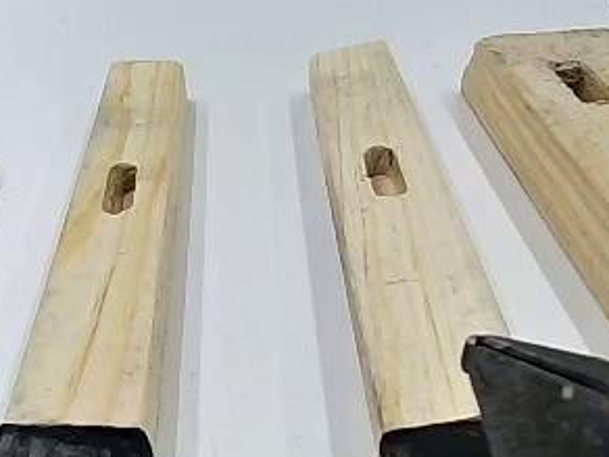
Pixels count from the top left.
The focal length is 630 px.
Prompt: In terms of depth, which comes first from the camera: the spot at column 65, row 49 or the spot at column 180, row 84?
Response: The spot at column 180, row 84

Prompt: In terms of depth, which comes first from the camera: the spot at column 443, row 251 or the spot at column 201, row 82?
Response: The spot at column 443, row 251

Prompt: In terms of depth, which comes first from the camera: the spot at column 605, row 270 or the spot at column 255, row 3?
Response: The spot at column 605, row 270

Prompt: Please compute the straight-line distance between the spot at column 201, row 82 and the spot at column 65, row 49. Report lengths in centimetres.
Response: About 9.6 cm

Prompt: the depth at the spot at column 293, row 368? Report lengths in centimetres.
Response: About 18.2 cm

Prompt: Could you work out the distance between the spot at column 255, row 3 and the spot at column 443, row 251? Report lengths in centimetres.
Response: About 27.5 cm

